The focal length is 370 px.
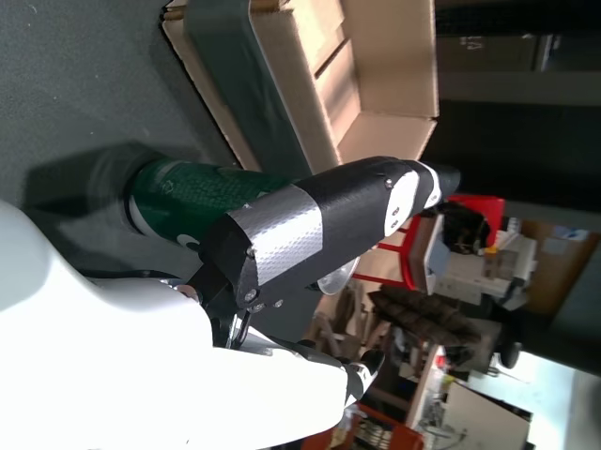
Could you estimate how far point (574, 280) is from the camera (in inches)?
138.05

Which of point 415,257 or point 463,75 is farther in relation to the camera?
point 463,75

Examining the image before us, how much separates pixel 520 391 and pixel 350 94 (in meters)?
4.608

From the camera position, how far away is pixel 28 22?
0.524 feet

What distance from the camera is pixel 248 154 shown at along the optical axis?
0.274m

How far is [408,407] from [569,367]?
328.3cm

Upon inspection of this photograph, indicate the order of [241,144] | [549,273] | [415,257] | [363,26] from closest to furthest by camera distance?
1. [241,144]
2. [363,26]
3. [415,257]
4. [549,273]

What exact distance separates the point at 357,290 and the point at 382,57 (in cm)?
232.0

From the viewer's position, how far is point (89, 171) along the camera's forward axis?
0.642 ft

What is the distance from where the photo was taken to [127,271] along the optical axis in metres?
0.228

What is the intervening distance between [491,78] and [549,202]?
110.8 centimetres

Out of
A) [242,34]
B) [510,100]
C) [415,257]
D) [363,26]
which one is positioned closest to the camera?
[242,34]

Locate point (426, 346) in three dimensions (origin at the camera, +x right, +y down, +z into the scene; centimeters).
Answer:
(72.9, 70.3, 217.4)

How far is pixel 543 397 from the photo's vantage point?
3856 millimetres

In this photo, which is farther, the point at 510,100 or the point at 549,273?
the point at 549,273

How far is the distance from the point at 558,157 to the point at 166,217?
2.961 m

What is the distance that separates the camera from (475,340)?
6.831ft

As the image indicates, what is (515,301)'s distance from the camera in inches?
148.17

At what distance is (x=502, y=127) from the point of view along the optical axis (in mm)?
2539

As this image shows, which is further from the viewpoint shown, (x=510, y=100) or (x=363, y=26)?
(x=510, y=100)

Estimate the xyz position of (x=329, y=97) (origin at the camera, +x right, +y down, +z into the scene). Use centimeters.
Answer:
(2.5, -12.8, 36.3)

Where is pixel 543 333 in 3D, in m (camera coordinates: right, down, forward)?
(2.655, 1.174, 4.053)

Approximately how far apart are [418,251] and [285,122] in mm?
1719
